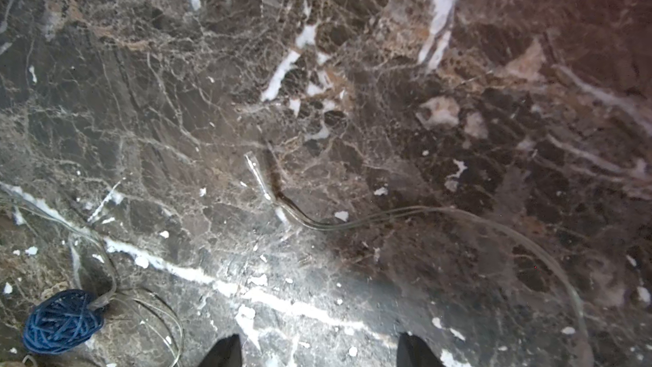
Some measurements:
Prompt: need to line the fingers up with the dark blue ball, which way, left or right? Tell me briefly.
Response: From what I can see, left.

Prompt: How far forward of the tool tip is the dark blue ball, along the tool axis? (Unit: cm) Tell me briefly.
Response: 4 centimeters.

